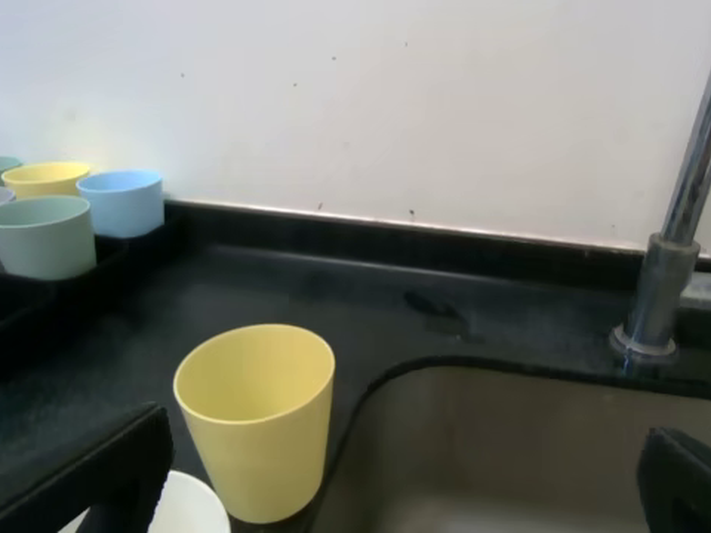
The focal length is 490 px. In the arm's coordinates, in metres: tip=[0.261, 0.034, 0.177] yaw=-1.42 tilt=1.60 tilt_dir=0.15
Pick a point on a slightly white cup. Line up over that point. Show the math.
Slightly white cup: pixel (188, 513)
Going straight down, the gripper lands: below the picture
Error right in the picture ≈ -0.113 m
Error up in the picture ≈ 0.091 m
Picture right, in the arm's axes = (cos(yaw), sin(yaw)) = (cos(-1.42), sin(-1.42)) = (0.150, -0.989)
Picture up, in the arm's axes = (-sin(yaw), cos(yaw)) = (0.989, 0.150)
Move = error right × picture right + error up × picture up = -0.113 × (0.150, -0.989) + 0.091 × (0.989, 0.150) = (0.073, 0.125) m
New position = tip + move = (0.261, 0.034) + (0.073, 0.125) = (0.334, 0.159) m
Distance to move = √(0.073² + 0.125²) = 0.145 m
Lined up before the move (within 0.02 m)? 0.145 ≥ 0.02, so no
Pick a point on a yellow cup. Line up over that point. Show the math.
Yellow cup: pixel (254, 378)
Going straight down, the gripper lands: below the picture
Error right in the picture ≈ -0.087 m
Error up in the picture ≈ 0.141 m
Picture right, in the arm's axes = (cos(yaw), sin(yaw)) = (cos(-1.42), sin(-1.42)) = (0.150, -0.989)
Picture up, in the arm's axes = (-sin(yaw), cos(yaw)) = (0.989, 0.150)
Move = error right × picture right + error up × picture up = -0.087 × (0.150, -0.989) + 0.141 × (0.989, 0.150) = (0.126, 0.107) m
New position = tip + move = (0.261, 0.034) + (0.126, 0.107) = (0.387, 0.141) m
Distance to move = √(0.126² + 0.107²) = 0.165 m
Lined up before the move (within 0.02 m)? 0.165 ≥ 0.02, so no
